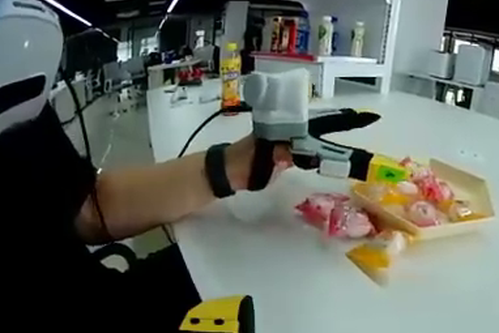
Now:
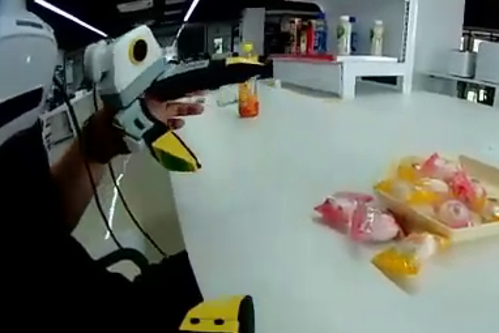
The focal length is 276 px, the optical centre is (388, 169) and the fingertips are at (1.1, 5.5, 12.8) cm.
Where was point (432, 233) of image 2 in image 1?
[401, 231]
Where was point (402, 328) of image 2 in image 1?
[374, 315]
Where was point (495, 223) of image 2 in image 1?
[460, 223]
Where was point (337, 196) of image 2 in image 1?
[316, 196]
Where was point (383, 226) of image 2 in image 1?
[357, 224]
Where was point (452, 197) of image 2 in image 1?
[421, 199]
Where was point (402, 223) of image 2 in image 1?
[375, 222]
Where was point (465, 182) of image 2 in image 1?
[434, 184]
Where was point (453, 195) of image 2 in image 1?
[423, 196]
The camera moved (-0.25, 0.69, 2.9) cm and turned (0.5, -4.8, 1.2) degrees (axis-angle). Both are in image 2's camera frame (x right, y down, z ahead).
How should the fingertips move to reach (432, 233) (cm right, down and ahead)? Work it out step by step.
Same point in image 1: (401, 231)
Lens distortion: small
Without the rotation = (401, 231) rotated by (-0.5, 4.8, -1.2) degrees = (426, 233)
Disparity in x = 426 - 432 = -6 px, too small to triangulate
Depth ~ 27.9 cm
Right of the camera ~ 4.6 cm
Down from the camera ~ 6.8 cm
From the fingertips = (right, down, depth) - fingertips = (4.6, 6.8, 27.9) - (1.1, 5.5, 12.8) = (3.5, 1.3, 15.1) cm
Between the fingers? no
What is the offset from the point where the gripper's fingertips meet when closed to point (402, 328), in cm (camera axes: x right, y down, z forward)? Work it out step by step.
Same point in image 1: (374, 315)
Lens distortion: too large to triangulate
Depth ~ 19.0 cm
Right of the camera ~ 1.1 cm
Down from the camera ~ 12.5 cm
From the fingertips = (right, down, depth) - fingertips = (1.1, 12.5, 19.0) - (1.1, 5.5, 12.8) = (0.0, 7.0, 6.2) cm
Between the fingers? no
